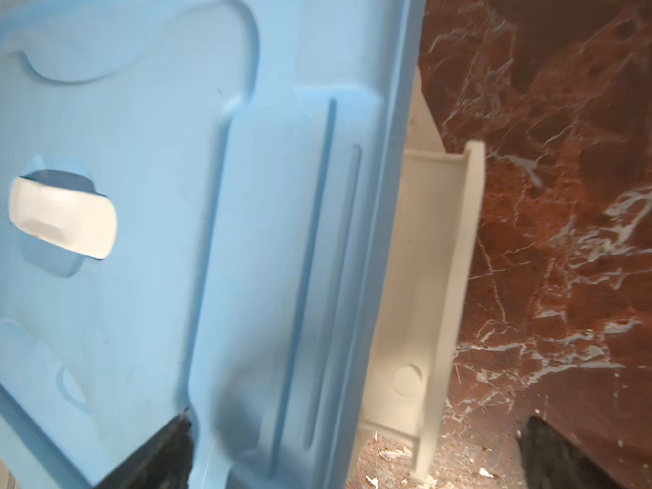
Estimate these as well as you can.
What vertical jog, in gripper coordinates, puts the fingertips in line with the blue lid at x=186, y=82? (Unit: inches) You'd move 3.2 in up.
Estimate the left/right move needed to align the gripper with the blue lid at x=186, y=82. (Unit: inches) From here, 2.2 in left.
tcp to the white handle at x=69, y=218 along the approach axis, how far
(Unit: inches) Still 2.9 in.
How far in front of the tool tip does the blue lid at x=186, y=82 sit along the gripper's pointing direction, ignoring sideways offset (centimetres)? Roughly 6.5 cm.
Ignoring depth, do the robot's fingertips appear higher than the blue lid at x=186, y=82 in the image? No.
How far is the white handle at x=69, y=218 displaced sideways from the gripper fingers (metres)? That's 0.121 m left.
